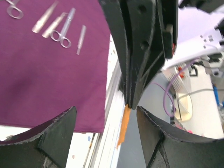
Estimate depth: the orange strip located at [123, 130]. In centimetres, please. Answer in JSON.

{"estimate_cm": 17.5}

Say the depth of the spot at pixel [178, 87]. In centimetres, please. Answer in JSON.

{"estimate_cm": 105.8}

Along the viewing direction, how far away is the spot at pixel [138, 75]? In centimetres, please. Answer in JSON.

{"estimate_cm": 15.0}

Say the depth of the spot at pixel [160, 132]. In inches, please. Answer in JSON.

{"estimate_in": 3.1}

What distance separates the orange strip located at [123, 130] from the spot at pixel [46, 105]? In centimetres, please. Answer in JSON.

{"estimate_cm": 21.3}

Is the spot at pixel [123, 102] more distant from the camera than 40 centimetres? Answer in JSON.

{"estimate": true}

